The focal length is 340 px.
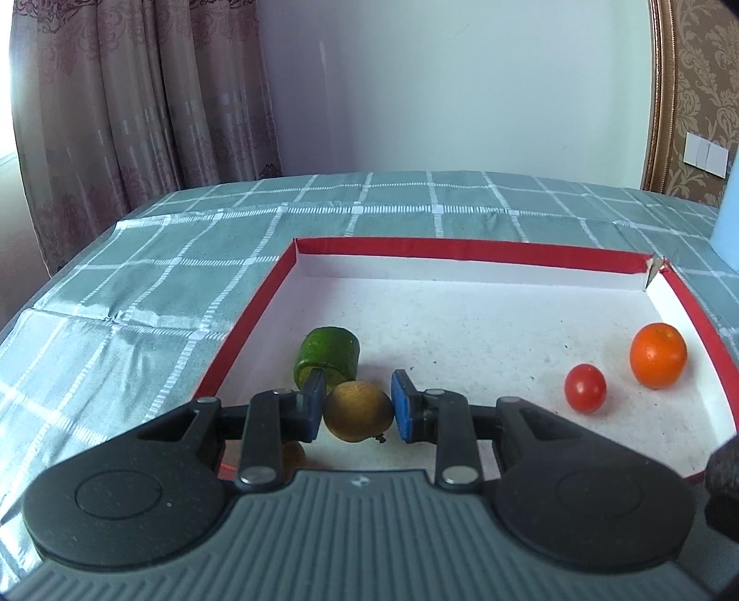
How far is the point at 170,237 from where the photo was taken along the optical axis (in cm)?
38.2

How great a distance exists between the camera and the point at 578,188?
45.1cm

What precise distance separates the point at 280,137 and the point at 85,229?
755 millimetres

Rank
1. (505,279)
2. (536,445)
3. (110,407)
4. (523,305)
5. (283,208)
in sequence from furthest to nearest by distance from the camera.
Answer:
(283,208)
(505,279)
(523,305)
(110,407)
(536,445)

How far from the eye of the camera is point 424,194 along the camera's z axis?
42.6cm

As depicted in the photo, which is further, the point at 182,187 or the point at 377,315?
the point at 182,187

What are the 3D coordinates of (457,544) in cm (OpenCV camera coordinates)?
(1.6, 4.0, 4.3)

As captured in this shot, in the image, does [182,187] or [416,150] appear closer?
[182,187]

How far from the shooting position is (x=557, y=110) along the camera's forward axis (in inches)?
30.46

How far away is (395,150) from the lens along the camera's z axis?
103.6 cm

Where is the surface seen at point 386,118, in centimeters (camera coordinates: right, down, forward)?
(8.1, -55.1, 98.5)

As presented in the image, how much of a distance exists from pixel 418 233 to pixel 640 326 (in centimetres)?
22.6

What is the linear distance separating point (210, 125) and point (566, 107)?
1.082 meters

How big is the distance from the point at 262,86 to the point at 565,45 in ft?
3.261

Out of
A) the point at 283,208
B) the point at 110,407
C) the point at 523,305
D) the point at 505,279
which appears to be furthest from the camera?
the point at 283,208

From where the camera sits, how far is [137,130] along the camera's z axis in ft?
2.000

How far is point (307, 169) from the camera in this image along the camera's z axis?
1.176 meters

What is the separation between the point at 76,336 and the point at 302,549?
0.320 m

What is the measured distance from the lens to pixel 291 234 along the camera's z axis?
35.4 centimetres

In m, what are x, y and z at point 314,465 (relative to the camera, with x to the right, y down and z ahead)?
(-0.022, 0.082, 0.151)

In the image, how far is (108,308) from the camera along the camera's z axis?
0.268 m

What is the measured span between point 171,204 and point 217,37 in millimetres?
708
